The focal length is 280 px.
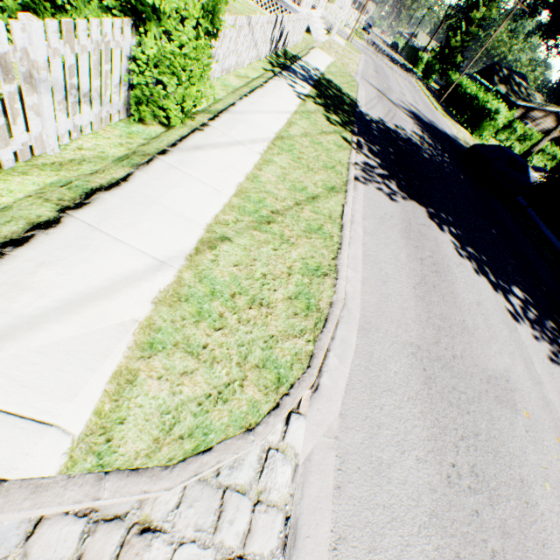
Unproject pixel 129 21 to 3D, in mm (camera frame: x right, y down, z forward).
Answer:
(-1846, -3182, 3445)

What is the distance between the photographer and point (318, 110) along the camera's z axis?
354 inches

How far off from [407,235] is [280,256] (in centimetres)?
399

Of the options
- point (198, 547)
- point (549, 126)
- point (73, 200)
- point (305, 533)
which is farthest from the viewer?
point (549, 126)

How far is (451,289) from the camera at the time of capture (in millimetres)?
5828

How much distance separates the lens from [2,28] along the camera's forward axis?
225cm

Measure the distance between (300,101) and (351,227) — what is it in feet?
18.5

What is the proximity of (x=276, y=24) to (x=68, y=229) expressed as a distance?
10.9 metres

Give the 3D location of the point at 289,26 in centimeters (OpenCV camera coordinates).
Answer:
(37, -1031, 1140)

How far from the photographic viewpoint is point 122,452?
1.93 metres

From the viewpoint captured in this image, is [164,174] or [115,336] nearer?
[115,336]

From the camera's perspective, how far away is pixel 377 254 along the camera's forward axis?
17.6 ft

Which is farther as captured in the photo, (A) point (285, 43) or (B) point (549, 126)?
(B) point (549, 126)

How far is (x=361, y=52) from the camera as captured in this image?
28.8 meters

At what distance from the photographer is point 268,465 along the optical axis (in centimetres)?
235

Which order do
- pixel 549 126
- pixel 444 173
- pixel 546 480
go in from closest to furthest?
pixel 546 480 < pixel 444 173 < pixel 549 126

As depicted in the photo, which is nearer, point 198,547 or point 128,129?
point 198,547

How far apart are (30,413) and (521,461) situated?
5.42 meters

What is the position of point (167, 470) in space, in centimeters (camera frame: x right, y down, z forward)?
(-79, 134, 198)

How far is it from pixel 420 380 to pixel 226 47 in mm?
7968

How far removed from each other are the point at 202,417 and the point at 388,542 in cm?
194

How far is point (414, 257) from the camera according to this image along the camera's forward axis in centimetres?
596

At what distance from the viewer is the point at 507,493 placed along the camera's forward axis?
3.29 meters
